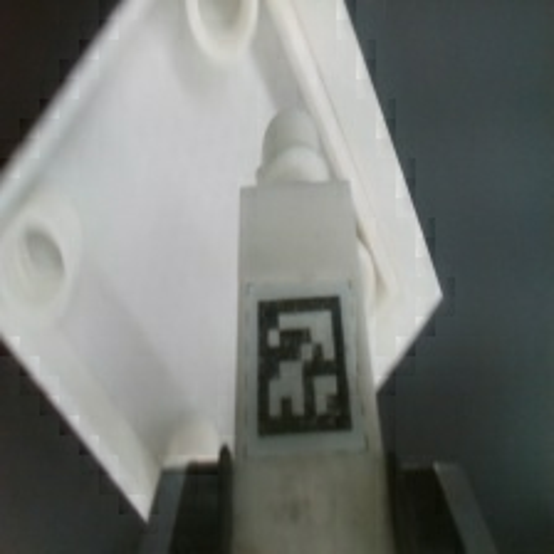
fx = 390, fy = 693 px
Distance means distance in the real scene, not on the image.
Point (60,335) and point (508,139) sit about 28.8 centimeters from each other.
From the lens, point (436,208) is about 26.3 centimeters away.
Point (60,335) appears at a camera distance of 21.6 centimeters.
Taking point (18,288) as the reference, point (107,478) is farther away by 5.6 centimeters.
The distance separating point (18,288) and point (436,208) is roughly 24.4 centimeters.
The range from the camera to point (65,63) is 19.1 centimeters.
Between point (508,139) and point (11,87), the lens is nearest to point (11,87).
